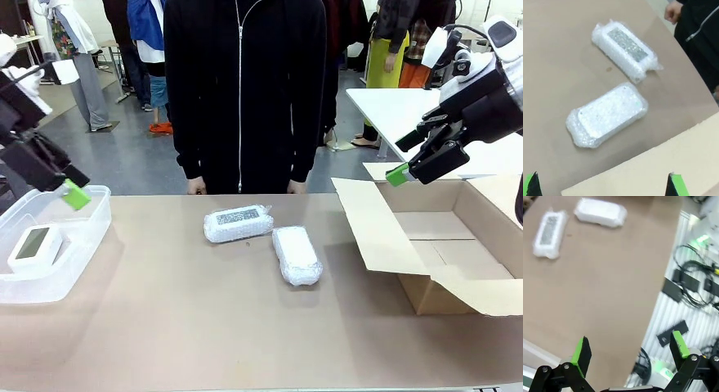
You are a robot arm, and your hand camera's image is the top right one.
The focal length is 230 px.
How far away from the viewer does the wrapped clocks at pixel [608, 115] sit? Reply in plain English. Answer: Maybe 45.8 cm.
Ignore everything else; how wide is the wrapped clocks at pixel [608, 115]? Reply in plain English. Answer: 8.0 cm, roughly.
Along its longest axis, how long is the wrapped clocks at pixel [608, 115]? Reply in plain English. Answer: It's 17.3 cm long.
